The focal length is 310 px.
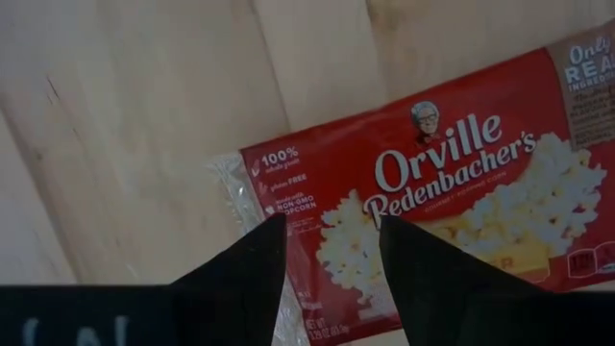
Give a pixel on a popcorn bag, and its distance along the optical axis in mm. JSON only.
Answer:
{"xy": [433, 192], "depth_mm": 142}

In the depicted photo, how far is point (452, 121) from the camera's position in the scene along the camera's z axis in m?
0.135

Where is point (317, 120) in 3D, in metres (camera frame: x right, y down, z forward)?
(0.004, -0.028, 0.155)

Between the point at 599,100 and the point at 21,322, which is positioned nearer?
the point at 21,322

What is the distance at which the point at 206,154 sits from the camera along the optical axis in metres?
0.160

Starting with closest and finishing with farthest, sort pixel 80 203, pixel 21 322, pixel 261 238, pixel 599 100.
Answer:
pixel 21 322 → pixel 261 238 → pixel 599 100 → pixel 80 203

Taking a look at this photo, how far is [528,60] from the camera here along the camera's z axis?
0.429ft

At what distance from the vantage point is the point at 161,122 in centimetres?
15.9

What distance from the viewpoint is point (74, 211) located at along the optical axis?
0.169 meters

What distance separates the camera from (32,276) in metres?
0.176

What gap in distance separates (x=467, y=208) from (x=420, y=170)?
1.13 inches

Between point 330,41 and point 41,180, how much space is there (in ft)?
0.556

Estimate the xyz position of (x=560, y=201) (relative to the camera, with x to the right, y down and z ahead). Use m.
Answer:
(0.115, 0.011, 0.140)

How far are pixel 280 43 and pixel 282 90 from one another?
22mm

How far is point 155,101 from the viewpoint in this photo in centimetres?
15.7

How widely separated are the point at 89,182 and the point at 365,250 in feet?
0.491

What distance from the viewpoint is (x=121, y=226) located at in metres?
0.169

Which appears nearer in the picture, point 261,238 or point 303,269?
point 261,238
